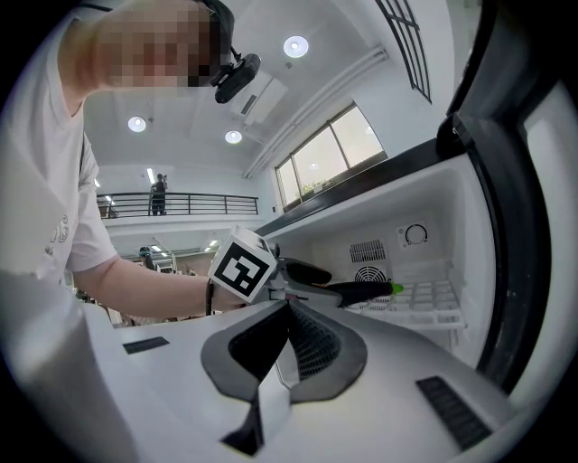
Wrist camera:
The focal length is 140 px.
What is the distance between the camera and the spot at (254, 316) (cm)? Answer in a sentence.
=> From the viewpoint of this photo, the spot at (254, 316) is 8 cm away.
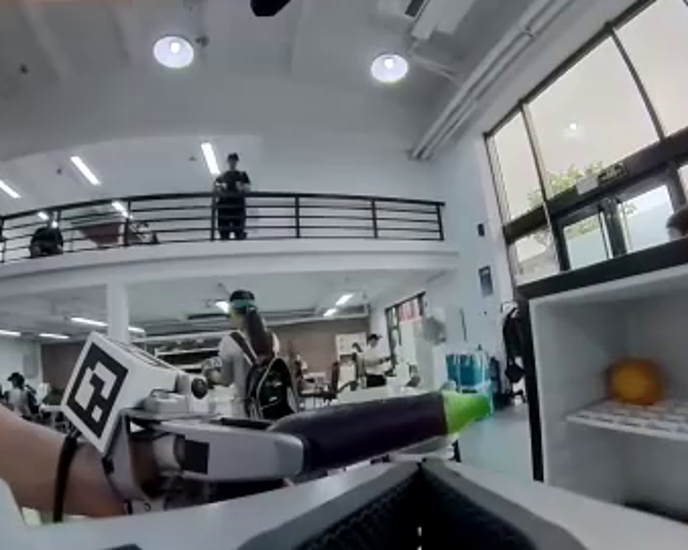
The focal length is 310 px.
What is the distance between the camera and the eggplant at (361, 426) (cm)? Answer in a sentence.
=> From the viewpoint of this photo, the eggplant at (361, 426) is 17 cm away.
